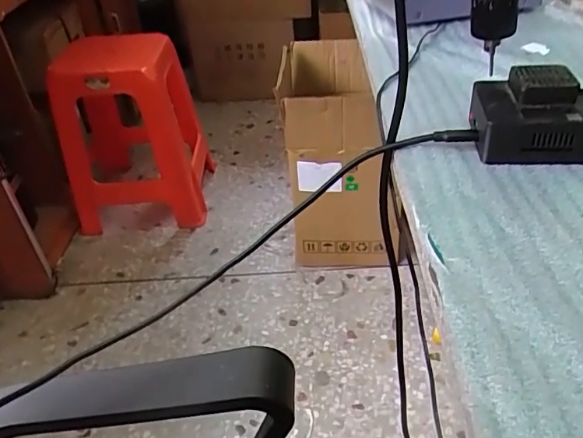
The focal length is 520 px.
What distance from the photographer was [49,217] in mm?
1665

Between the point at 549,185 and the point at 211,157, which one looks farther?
the point at 211,157

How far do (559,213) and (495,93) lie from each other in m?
0.11

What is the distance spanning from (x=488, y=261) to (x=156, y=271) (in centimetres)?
132.5

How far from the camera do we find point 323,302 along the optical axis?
51.51 inches

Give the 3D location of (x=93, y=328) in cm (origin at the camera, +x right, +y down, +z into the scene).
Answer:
(-49.5, 27.4, 134.3)

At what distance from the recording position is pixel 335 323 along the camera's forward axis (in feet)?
4.09

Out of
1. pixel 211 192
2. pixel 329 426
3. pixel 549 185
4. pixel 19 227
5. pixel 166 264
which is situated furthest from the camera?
pixel 211 192

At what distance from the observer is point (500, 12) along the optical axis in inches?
13.72

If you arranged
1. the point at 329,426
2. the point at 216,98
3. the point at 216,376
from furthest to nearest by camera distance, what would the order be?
1. the point at 216,98
2. the point at 329,426
3. the point at 216,376

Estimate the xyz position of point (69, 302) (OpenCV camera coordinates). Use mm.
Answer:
(-593, 222, 1442)

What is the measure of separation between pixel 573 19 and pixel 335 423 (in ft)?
2.70

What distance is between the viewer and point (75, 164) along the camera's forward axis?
165.1cm

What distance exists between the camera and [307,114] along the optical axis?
3.617ft

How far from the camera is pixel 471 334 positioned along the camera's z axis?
0.775 ft

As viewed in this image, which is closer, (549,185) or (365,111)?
(549,185)

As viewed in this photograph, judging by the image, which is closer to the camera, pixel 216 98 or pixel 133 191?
pixel 133 191

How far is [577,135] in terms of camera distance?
332 millimetres

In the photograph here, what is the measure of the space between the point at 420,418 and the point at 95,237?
1146mm

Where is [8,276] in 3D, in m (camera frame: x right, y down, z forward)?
(-0.727, 0.147, 1.397)

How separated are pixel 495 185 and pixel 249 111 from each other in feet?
7.07

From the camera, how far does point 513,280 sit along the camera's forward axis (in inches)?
10.21

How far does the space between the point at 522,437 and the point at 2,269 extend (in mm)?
1446
